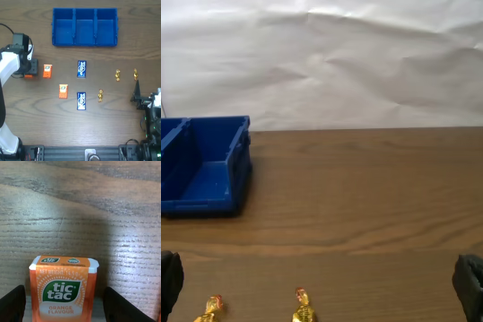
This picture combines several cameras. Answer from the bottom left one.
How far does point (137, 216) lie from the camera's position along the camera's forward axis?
0.294 feet

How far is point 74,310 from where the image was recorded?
86 millimetres

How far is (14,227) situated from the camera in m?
0.09

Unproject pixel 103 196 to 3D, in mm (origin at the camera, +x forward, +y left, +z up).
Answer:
(86, -13, 26)

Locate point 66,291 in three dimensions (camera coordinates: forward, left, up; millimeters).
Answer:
(82, 8, -28)

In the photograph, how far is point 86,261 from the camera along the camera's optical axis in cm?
8.9

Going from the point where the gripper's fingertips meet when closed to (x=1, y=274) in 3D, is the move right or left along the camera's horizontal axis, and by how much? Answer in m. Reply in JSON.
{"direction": "left", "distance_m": 0.042}

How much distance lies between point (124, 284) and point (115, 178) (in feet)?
0.22

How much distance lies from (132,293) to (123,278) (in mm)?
13

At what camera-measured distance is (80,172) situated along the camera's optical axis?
0.08 metres

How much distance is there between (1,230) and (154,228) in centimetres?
9.4

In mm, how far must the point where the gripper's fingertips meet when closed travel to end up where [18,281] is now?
32

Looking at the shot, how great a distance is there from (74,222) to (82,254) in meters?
0.02

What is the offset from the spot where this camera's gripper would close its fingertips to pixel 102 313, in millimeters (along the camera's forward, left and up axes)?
(10, -28, -15)

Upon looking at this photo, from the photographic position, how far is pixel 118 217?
89 millimetres

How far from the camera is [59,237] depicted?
9.0cm

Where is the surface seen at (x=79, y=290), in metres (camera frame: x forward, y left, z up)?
(0.083, 0.001, -0.028)

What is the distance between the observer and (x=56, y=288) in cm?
8.1

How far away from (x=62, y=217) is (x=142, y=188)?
4.7 cm

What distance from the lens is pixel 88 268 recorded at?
0.08 m

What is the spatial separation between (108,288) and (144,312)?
36mm
